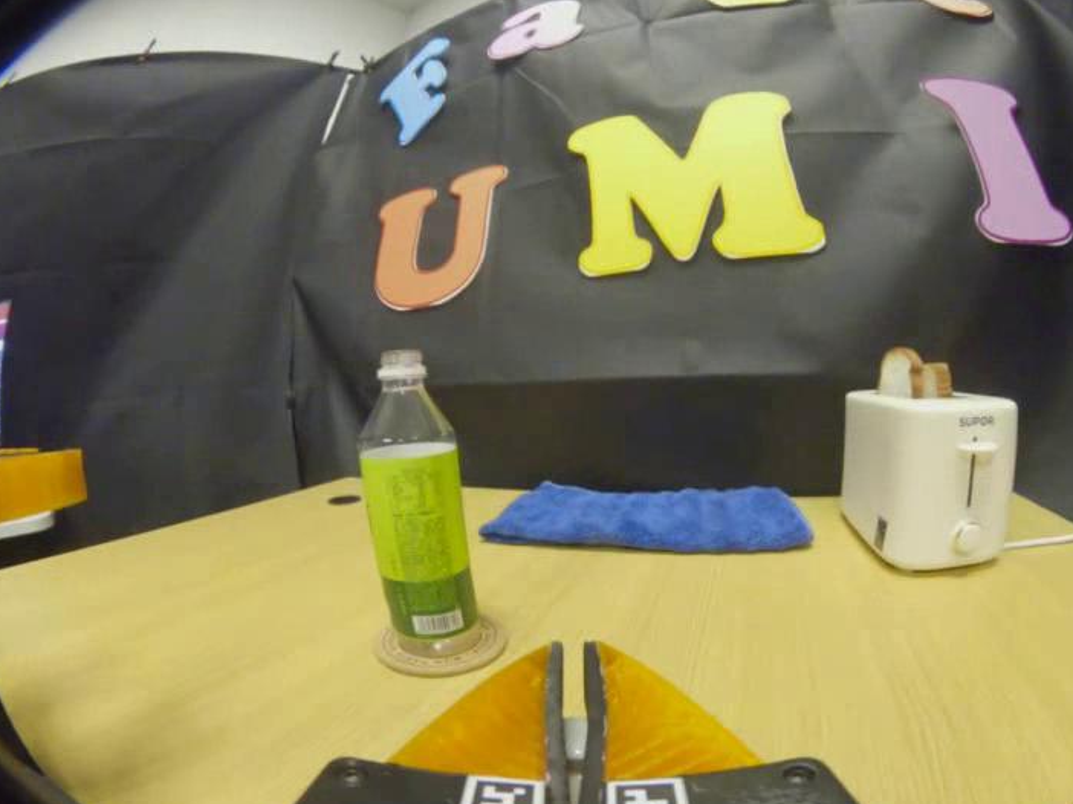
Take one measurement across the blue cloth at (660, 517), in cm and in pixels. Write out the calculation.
True size ≈ 33.7 cm
Edges: (500, 514), (808, 521)
Apparent size = sqrt((808 - 500)^2 + (521 - 514)^2) = 308 px
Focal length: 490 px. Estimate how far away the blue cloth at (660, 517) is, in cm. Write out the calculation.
Distance = focal length * true size / apparent size = 490 * 33.7 / 308 = 53.6 cm
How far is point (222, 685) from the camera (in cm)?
19.5
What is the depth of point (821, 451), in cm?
56.8
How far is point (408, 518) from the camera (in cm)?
25.9
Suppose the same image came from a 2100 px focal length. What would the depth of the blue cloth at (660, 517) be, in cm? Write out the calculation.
Distance = focal length * true size / apparent size = 2100 * 33.7 / 308 = 229.8 cm
